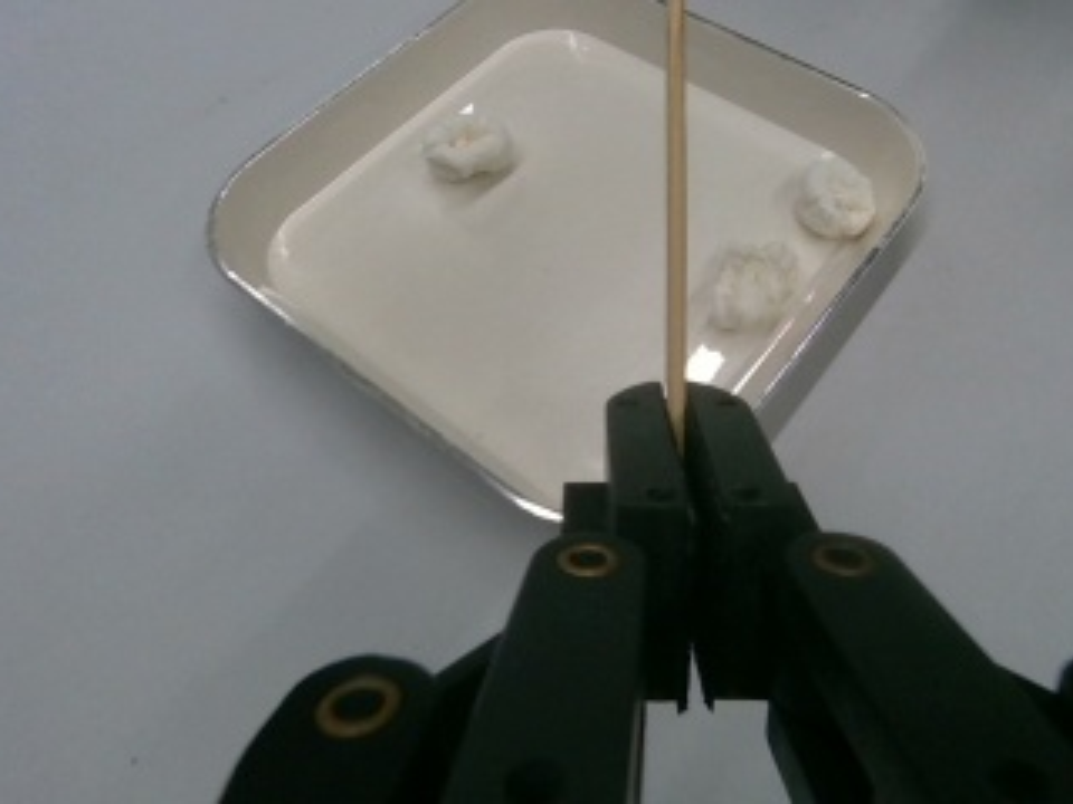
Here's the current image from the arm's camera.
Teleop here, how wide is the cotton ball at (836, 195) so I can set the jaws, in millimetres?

22 millimetres

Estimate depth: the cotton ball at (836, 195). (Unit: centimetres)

19.4 centimetres

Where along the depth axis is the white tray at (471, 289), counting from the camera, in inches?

7.7 inches

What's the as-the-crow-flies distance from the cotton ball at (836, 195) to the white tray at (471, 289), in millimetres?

101 millimetres

